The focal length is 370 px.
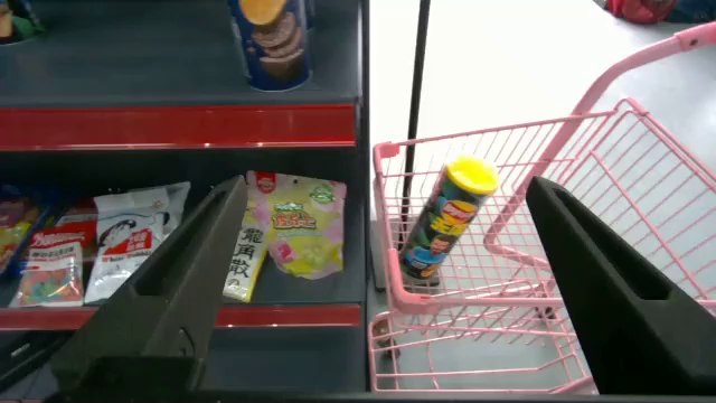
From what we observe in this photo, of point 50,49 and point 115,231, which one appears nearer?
point 50,49

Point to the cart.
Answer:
(627, 178)

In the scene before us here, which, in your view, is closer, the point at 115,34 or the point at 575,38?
the point at 115,34

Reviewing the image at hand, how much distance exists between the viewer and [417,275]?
0.571 m

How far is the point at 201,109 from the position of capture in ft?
1.169

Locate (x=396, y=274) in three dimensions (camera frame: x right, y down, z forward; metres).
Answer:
(0.048, 0.090, 0.450)

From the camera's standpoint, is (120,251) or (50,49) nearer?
(50,49)

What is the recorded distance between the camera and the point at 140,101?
356 millimetres

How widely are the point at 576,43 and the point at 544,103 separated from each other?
0.765 meters

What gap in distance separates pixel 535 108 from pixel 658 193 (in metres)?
0.721

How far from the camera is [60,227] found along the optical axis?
0.728 m

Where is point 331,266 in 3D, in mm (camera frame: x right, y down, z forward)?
(-47, 121, 682)

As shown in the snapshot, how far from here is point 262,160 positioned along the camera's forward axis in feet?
2.569

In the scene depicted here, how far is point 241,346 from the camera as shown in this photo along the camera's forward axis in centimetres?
97.2

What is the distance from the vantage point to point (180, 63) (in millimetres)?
414

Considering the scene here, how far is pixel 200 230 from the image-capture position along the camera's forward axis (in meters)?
0.095

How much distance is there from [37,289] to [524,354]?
1.217 meters

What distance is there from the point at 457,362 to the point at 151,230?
2.950 ft
